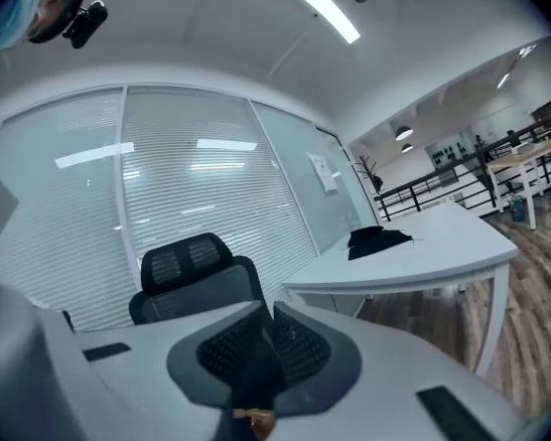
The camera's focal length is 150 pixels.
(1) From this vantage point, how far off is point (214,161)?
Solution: 87.5 cm
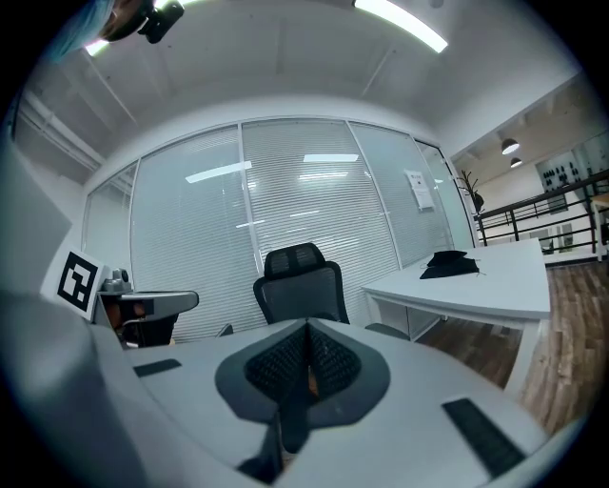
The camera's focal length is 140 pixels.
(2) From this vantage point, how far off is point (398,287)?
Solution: 75.0 cm
